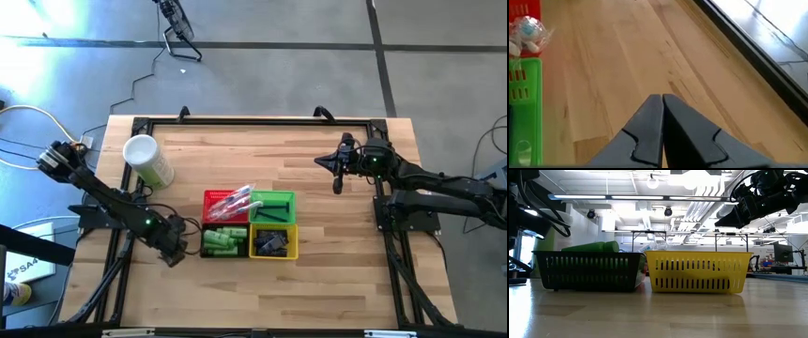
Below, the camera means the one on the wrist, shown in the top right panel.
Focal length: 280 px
camera to point column 747, row 13 distance pls
Reply in plain English.
Measured from the camera, point column 747, row 13 is 238.7 centimeters away.
Could you check which is nearer to the camera, point column 654, row 17 or point column 744, row 96? Reply in plain English.
Of point column 654, row 17 and point column 744, row 96, the shallower in depth is point column 744, row 96.
Estimate how far from the lens point column 526, row 46 is. Reply in plain English.
Relative to the camera, point column 526, row 46 sits at a depth of 29.9 centimeters.
Depth check: is point column 567, row 45 in front of point column 536, row 60 from the camera's point of view?
No.
Point column 532, row 43: more than 14 centimeters from the lens or not?
Yes.
